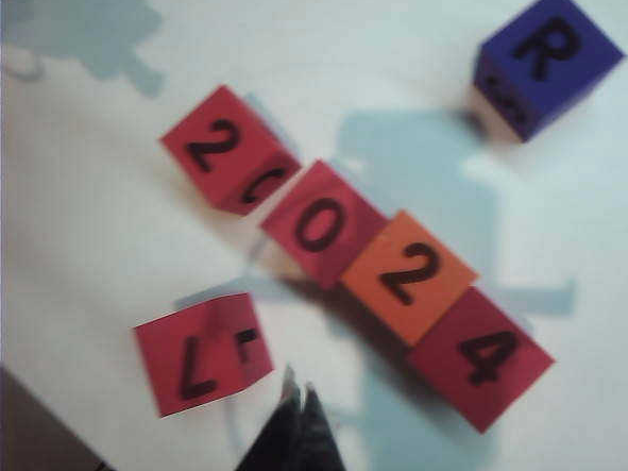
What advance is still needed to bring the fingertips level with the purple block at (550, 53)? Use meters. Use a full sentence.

The purple block at (550, 53) lies ahead of the gripper tips, along the gripper axis, by 0.189 m.

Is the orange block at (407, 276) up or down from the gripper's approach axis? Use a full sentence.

For pointing at the orange block at (407, 276), the required vertical shift in the gripper's frame is down.

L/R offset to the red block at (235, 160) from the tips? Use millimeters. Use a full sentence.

With respect to the gripper tips, the lateral displacement of the red block at (235, 160) is 55 mm left.

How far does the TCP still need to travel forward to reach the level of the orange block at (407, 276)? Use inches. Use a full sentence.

Ignoring sideways offset, the orange block at (407, 276) is ahead of the fingertips along the approach axis by 5.1 in.

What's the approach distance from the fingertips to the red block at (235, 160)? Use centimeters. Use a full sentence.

The axial distance from the jaws to the red block at (235, 160) is 17.7 cm.

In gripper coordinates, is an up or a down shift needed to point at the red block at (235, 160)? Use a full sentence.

To aim directly at the red block at (235, 160), the end effector must shift, in its own frame, down.

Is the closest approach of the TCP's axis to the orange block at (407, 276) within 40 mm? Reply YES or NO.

NO.

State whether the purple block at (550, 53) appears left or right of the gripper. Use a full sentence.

The side of the gripper that the purple block at (550, 53) is on is the right.

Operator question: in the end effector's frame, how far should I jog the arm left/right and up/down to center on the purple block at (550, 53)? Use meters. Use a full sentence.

The in-plane displacement from the gripper axis to the purple block at (550, 53) amounts to 0.107 m right and 0.023 m up.

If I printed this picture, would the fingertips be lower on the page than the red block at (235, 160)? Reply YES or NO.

YES.

